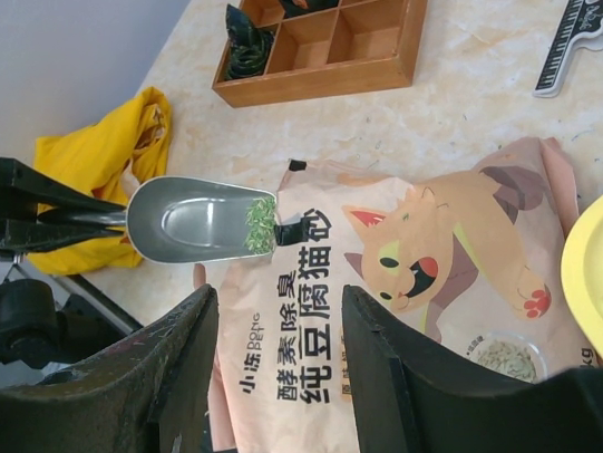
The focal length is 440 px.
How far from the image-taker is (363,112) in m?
0.505

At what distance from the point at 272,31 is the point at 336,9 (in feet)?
0.307

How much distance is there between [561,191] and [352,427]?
24.2 centimetres

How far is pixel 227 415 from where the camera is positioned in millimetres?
348

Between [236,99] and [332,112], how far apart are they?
0.484 feet

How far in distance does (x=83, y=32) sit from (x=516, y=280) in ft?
2.542

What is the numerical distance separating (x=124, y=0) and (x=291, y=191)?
2.064 ft

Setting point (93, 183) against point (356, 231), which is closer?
point (356, 231)

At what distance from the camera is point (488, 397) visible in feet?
0.145

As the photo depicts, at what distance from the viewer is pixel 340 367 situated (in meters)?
0.327

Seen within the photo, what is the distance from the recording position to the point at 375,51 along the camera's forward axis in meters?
0.526

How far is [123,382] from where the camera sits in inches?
2.67

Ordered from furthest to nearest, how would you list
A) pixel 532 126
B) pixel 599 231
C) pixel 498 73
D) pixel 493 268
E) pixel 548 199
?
pixel 498 73, pixel 532 126, pixel 548 199, pixel 493 268, pixel 599 231

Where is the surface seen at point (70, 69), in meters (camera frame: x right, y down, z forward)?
(-0.397, -0.269, 0.741)

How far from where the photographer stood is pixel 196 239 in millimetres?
413

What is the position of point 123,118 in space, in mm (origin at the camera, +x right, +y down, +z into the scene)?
(-252, -152, 612)

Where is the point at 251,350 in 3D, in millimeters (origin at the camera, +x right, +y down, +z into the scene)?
(-43, 105, 368)

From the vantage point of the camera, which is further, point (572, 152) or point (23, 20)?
point (23, 20)

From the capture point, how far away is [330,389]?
1.056 feet

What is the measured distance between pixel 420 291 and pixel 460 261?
0.036 m

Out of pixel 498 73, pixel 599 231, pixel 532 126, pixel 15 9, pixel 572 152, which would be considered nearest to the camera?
pixel 599 231

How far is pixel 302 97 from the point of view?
0.555 m

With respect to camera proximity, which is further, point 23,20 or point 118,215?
point 23,20
